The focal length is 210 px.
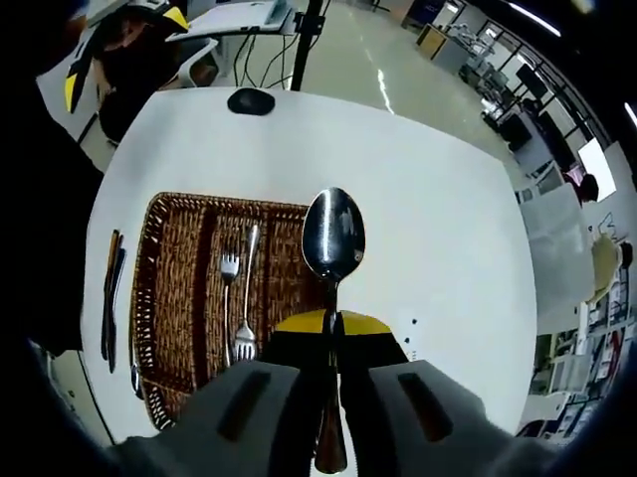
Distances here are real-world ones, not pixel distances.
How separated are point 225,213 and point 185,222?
67mm

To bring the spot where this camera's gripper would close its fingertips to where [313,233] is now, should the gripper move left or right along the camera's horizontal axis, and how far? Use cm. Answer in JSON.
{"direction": "left", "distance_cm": 2.2}

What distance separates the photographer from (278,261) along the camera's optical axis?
27.1 cm

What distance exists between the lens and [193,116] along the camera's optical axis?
0.326m

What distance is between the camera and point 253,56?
172.0cm

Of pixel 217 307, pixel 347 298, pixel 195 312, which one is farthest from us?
pixel 347 298

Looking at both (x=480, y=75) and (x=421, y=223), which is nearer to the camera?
(x=421, y=223)

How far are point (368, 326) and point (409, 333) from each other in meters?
0.253

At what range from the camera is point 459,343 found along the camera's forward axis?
0.969ft

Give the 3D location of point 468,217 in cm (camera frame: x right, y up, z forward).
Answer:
(32.4, 1.0, 41.6)

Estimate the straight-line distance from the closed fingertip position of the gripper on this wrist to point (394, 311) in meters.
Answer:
0.205

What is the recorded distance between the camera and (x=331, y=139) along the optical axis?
0.384 metres

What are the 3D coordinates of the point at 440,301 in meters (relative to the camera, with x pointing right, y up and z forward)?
(0.197, -0.143, 0.318)

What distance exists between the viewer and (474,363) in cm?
28.5

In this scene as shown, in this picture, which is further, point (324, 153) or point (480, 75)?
point (480, 75)

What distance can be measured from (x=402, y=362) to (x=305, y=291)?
8.39 inches

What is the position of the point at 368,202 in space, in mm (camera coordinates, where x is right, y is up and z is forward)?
(66, 32, 352)

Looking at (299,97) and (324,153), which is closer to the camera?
(324,153)

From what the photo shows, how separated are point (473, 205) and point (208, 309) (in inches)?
22.89

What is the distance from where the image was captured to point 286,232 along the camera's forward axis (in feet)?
0.946

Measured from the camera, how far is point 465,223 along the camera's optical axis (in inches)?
15.94

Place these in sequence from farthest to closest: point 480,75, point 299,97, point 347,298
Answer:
point 480,75, point 299,97, point 347,298

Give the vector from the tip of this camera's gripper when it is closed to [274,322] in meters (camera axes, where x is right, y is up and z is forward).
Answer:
(-0.082, -0.074, 0.112)

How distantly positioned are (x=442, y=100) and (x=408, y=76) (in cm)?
61.2

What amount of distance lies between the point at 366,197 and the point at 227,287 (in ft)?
0.853

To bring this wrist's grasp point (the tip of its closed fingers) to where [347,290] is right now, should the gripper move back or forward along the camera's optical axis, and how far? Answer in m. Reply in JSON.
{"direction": "forward", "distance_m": 0.160}

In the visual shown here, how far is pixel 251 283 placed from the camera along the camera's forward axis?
0.251 metres
